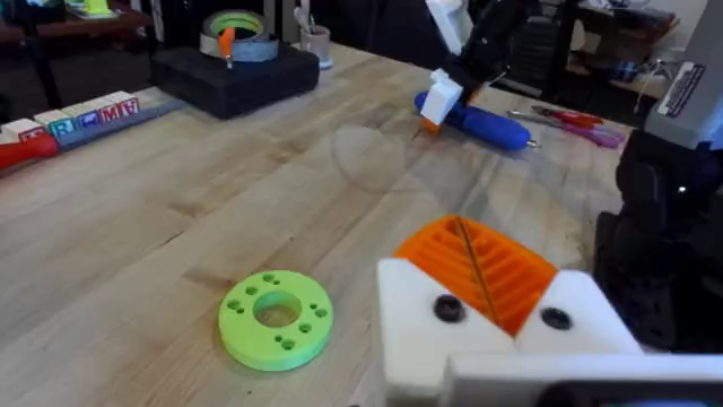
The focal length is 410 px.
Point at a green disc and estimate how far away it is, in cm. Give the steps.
Position in the image: (275, 312)
Edges: (219, 320), (332, 320)
Span in the image = 332 − 219 = 113 px
Real span ≈ 8.6 cm
Depth = focal length × real span / span in the image = 410 × 8.6 / 113 = 31.2 cm
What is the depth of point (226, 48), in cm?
60.3
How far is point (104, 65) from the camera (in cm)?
273.6
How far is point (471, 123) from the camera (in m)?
0.66
